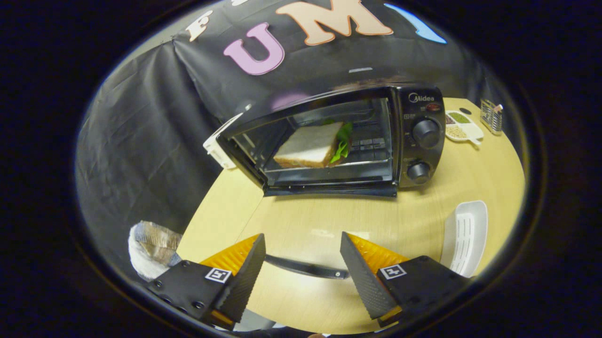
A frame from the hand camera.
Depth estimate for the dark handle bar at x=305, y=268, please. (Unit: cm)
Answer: about 19.5 cm
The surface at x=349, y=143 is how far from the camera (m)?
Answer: about 0.218 m
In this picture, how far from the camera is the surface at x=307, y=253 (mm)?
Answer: about 224 mm
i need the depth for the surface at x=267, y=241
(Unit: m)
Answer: about 0.269 m
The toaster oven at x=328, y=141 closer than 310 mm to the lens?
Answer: yep
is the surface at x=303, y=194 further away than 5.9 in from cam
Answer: yep
